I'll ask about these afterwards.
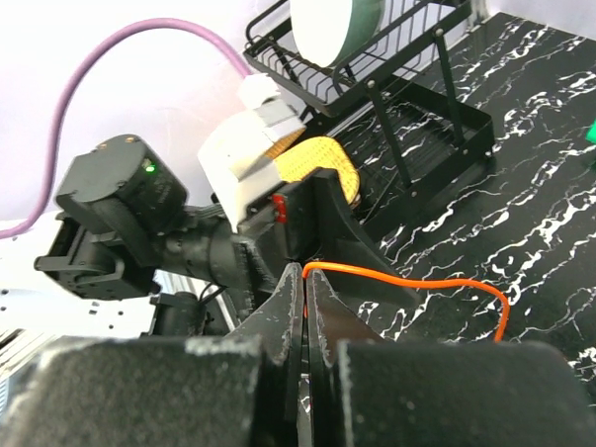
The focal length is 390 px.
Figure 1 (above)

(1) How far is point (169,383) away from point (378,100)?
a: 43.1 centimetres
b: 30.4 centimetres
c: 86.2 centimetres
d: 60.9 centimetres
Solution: a
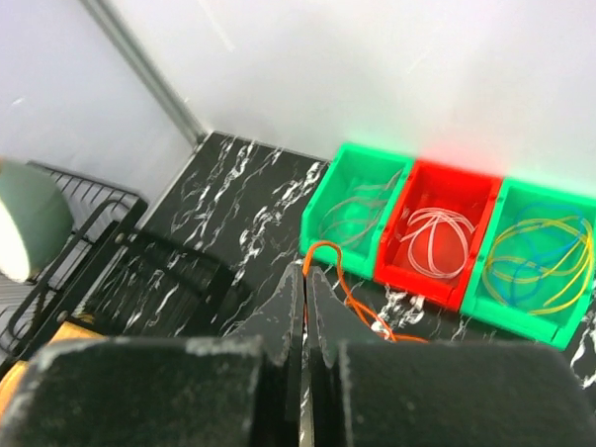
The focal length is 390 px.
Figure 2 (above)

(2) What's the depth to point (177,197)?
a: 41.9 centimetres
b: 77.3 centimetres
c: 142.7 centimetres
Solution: b
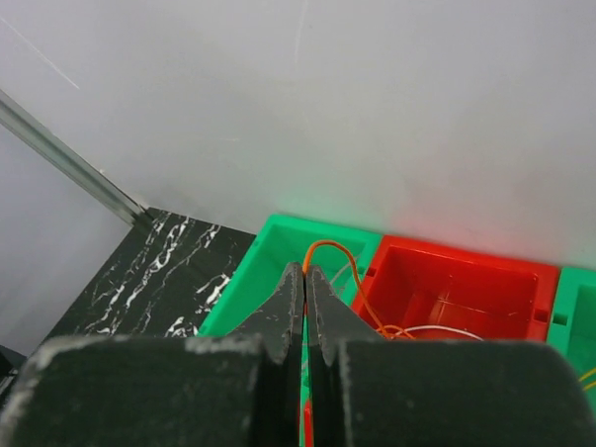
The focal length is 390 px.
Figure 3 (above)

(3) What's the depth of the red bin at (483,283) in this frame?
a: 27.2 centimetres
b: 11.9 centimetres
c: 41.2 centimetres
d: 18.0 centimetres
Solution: a
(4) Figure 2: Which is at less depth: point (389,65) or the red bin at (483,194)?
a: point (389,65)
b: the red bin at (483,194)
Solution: a
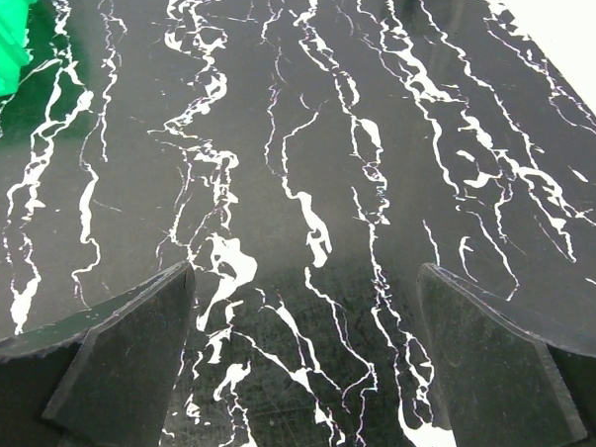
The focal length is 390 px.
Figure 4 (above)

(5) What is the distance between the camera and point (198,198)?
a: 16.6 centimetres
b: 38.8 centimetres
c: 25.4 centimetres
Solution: c
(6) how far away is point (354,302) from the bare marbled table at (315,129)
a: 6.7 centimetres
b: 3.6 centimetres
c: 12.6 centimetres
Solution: c
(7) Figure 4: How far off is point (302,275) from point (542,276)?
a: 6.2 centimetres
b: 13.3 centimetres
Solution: b
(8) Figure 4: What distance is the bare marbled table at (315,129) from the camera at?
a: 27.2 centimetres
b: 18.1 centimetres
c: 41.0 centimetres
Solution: a
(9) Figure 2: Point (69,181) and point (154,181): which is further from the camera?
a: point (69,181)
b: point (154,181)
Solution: b
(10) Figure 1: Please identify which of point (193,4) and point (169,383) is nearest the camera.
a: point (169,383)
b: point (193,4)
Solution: a
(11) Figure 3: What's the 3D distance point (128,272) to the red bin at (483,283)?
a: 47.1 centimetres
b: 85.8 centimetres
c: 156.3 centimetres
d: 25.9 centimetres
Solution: a
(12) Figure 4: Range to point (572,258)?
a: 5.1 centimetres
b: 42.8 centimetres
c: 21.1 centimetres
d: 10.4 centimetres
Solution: c
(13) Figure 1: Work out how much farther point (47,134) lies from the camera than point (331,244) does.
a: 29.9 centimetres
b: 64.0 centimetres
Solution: a
